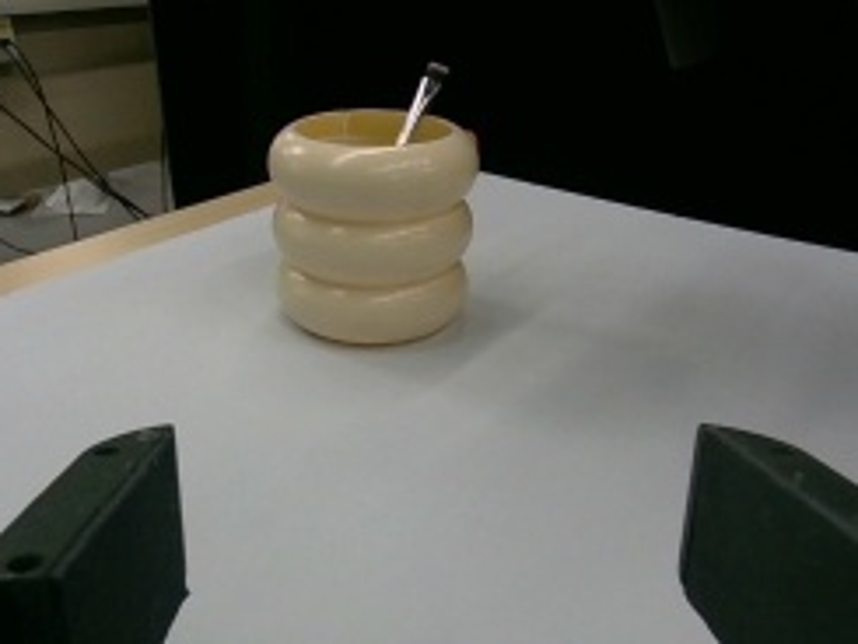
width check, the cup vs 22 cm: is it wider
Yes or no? no
